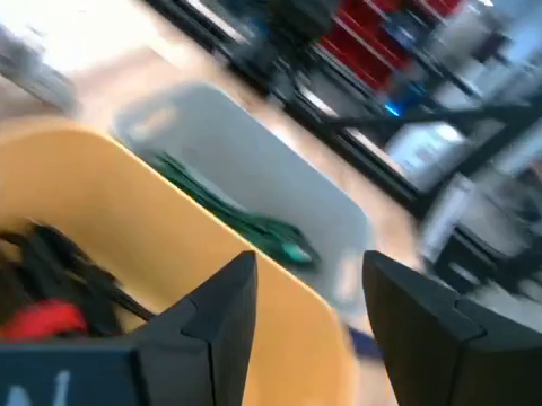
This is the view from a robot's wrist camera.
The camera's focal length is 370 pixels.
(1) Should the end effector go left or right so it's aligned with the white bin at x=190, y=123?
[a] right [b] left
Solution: b
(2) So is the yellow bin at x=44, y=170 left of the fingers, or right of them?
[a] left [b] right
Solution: a
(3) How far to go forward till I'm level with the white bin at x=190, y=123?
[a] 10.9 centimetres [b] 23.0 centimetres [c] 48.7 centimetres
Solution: b
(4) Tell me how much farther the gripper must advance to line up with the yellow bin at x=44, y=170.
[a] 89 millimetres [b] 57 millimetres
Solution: a
